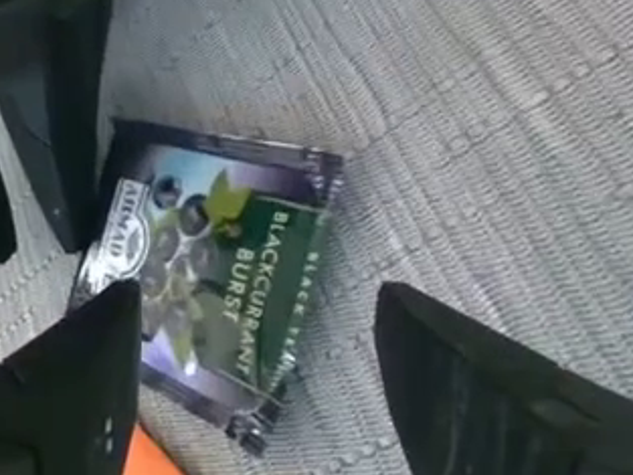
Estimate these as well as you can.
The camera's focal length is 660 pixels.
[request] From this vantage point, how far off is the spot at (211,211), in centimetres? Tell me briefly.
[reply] Maybe 15.0 cm.
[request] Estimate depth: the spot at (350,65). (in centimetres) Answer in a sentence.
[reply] It's roughly 14.4 cm from the lens.
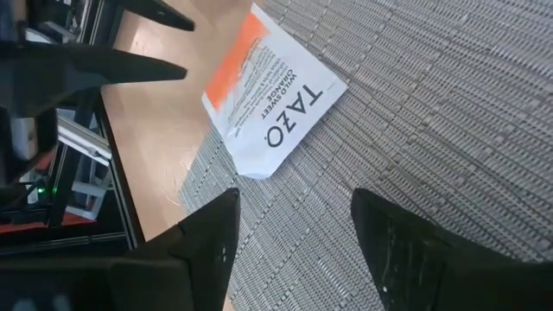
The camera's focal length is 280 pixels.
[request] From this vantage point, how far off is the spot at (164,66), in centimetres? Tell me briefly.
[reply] Maybe 14.8 cm.
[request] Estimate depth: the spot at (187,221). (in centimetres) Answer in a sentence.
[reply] It's roughly 7.4 cm from the lens.
